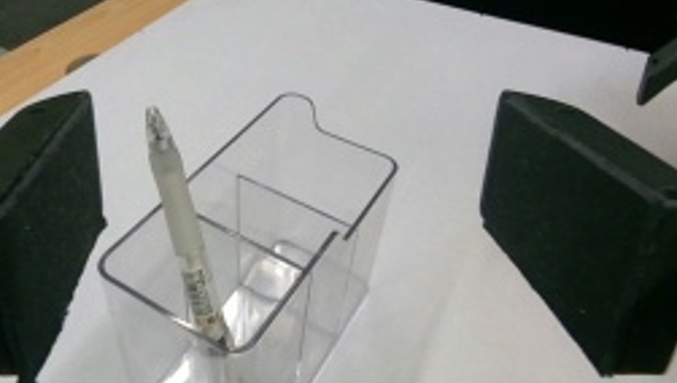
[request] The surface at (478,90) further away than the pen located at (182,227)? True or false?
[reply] True
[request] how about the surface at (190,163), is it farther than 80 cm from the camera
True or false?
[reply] False
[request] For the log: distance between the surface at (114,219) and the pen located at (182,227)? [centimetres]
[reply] 15.2 cm
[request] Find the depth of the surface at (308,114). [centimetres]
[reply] 27.5 cm
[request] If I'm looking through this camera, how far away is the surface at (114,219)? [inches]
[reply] 13.3 in
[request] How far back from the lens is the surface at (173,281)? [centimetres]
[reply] 22.6 cm
